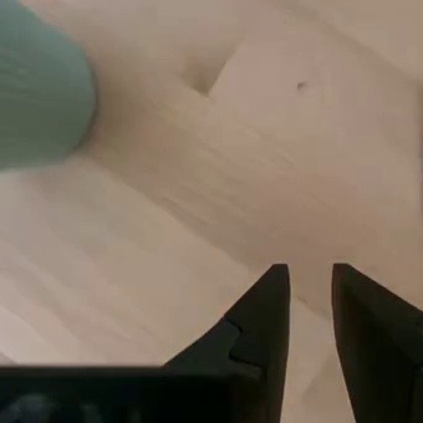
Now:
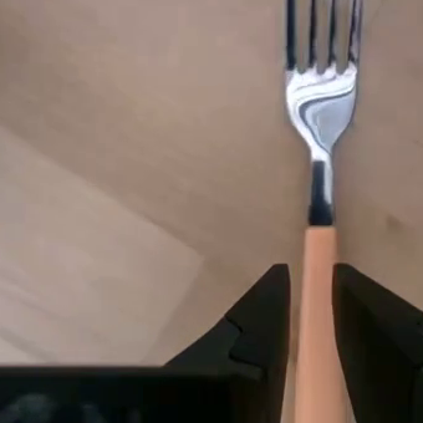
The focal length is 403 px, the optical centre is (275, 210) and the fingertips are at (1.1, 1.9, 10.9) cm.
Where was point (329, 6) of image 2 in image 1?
out of view
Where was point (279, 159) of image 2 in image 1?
[419, 251]
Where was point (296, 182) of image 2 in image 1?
out of view
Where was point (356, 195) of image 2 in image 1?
out of view
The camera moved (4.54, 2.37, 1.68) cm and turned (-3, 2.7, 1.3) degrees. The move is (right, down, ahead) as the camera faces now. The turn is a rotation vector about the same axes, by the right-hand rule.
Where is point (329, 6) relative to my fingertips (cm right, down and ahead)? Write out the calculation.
Same point in image 1: out of view, so can't triangulate
Depth by eye ≈ 12.9 cm
Right of the camera = (x - centre x) × depth / focal length = (329 - 275) × 12.9 / 403 = 1.7 cm
Down from the camera = (y - centre y) × depth / focal length = (6 - 210) × 12.9 / 403 = -6.5 cm
From the fingertips = (right, down, depth) - fingertips = (1.7, -6.5, 12.9) - (1.1, 1.9, 10.9) = (0.6, -8.4, 2.0) cm
Would the fingertips close on that exact spot? no
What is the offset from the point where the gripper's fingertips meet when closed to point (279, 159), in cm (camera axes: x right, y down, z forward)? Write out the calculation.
Same point in image 1: (419, 251)
Lens distortion: small
With the camera's turn undone = (419, 251) rotated by (3, -2.7, -1.3) degrees = (398, 226)
Shift in x = 398 - 279 = 119 px
Pixels from centre = 398 - 275 = 123 px
Depth = (focal length × move right - pixels from centre × move ahead) / shift = (403 × 4.54 - 123 × 1.68) / 119 = (1829.62 - 206.64) / 119 = 1622.98 / 119 = 13.6 cm
Right of the camera = (x - centre x) × depth / focal length = (279 - 275) × 13.6 / 403 = 0.1 cm
Down from the camera = (y - centre y) × depth / focal length = (159 - 210) × 13.6 / 403 = -1.7 cm
From the fingertips = (right, down, depth) - fingertips = (0.1, -1.7, 13.6) - (1.1, 1.9, 10.9) = (-1.0, -3.6, 2.7) cm
Would the fingertips close on that exact spot? no
